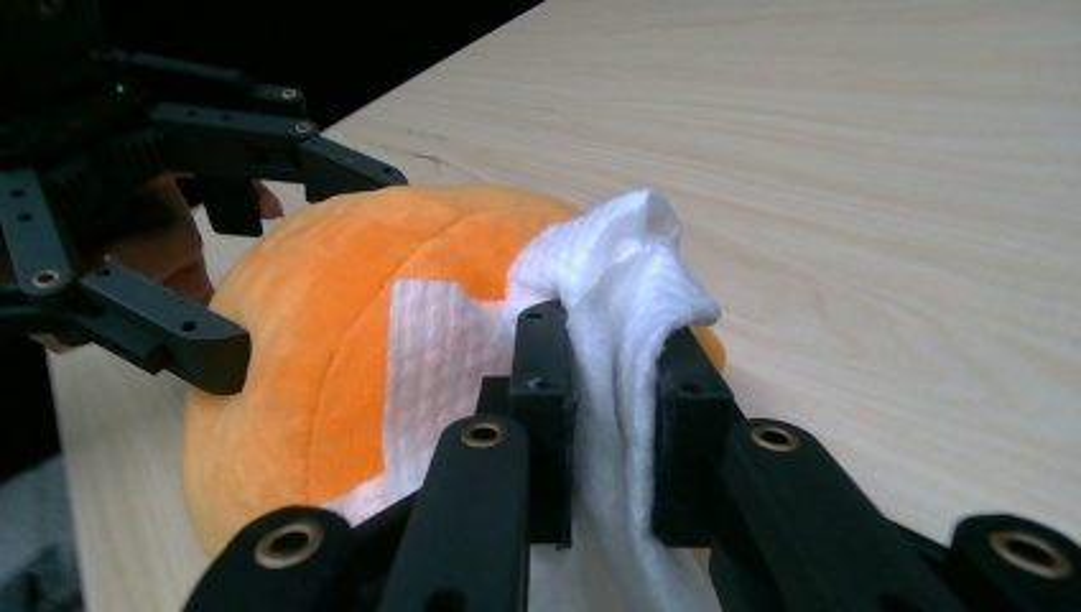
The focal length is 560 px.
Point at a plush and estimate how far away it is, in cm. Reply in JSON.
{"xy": [284, 442], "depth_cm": 11.8}
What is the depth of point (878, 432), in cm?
15.5
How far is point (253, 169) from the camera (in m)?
0.183
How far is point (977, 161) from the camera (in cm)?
22.3
